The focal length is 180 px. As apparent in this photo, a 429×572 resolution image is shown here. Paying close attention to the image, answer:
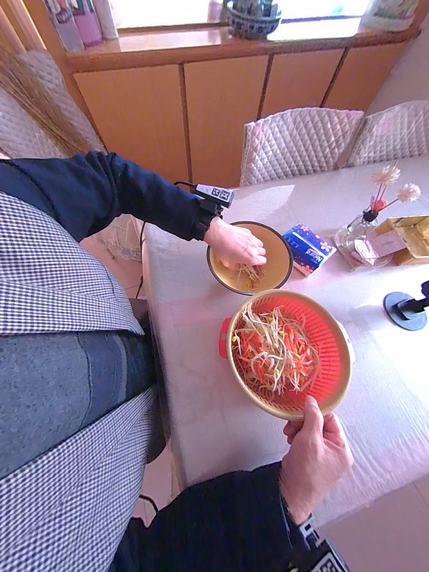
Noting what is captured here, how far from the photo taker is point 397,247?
47.9cm

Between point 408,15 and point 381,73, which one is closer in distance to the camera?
point 408,15

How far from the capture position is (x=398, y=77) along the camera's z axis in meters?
1.12

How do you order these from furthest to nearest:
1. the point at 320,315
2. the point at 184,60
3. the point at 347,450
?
the point at 184,60
the point at 320,315
the point at 347,450

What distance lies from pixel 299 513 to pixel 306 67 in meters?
1.67

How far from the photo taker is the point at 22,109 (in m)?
0.66

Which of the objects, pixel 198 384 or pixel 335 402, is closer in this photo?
pixel 335 402

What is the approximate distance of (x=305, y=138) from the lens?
0.64 m

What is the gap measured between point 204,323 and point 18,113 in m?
0.99

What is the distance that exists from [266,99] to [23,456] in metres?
1.64

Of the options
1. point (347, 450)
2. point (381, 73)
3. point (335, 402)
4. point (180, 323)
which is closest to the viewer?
point (347, 450)

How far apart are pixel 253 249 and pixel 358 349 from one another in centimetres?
32.6

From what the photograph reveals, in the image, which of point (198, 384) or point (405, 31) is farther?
point (405, 31)

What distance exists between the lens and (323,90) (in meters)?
1.07

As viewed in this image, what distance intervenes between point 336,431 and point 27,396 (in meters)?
0.37

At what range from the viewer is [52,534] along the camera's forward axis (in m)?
0.16

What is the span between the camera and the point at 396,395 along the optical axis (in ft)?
1.22

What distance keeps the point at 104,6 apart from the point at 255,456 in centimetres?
154.4

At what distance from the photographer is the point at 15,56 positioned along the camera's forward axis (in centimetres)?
61.7

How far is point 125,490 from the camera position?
231 mm

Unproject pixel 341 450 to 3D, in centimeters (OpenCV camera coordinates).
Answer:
(17.0, 22.0, 24.6)

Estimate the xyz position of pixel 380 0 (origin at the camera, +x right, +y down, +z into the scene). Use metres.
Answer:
(0.835, -1.432, 0.926)

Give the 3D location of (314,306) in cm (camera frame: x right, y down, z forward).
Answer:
(19.5, 3.9, 35.9)
